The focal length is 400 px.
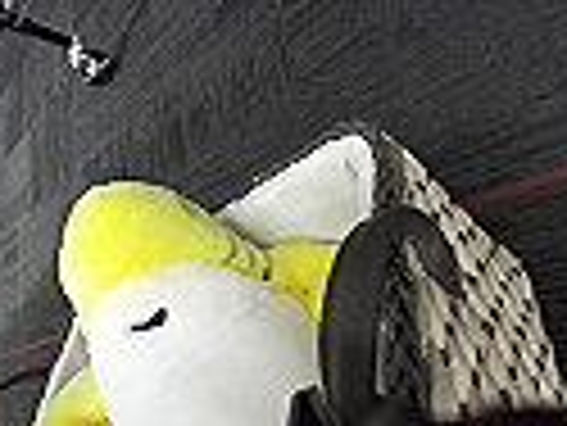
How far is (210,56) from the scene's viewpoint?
641 millimetres

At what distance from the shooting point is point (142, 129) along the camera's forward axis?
2.482 ft

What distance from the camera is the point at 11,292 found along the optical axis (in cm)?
117.8

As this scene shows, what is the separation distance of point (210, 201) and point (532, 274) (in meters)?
0.43

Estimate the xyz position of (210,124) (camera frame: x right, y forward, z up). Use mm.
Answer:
(-116, 628, 141)

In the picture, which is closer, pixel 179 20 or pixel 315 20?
pixel 315 20

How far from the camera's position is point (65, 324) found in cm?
92.0

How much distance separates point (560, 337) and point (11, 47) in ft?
5.08

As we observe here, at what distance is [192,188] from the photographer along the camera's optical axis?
2.104 ft

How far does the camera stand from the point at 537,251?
33.3 cm

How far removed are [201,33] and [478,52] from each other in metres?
0.45

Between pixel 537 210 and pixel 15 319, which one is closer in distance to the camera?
pixel 537 210

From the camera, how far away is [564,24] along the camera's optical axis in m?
0.34

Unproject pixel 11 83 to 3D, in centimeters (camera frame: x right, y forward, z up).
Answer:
(-97.2, 137.8, 46.2)

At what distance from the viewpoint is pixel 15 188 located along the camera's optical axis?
1236mm

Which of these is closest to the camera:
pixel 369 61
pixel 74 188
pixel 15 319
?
pixel 369 61

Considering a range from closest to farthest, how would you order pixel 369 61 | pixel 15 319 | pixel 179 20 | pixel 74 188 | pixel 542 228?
pixel 542 228 → pixel 369 61 → pixel 179 20 → pixel 74 188 → pixel 15 319

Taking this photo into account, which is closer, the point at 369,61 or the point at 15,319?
the point at 369,61

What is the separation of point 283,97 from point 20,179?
1.08m

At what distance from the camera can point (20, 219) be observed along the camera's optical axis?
3.880ft

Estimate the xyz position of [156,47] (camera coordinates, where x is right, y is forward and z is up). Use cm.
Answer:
(-24.2, 74.7, 31.5)

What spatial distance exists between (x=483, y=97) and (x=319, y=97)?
0.19 m

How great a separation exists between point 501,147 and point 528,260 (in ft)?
0.33
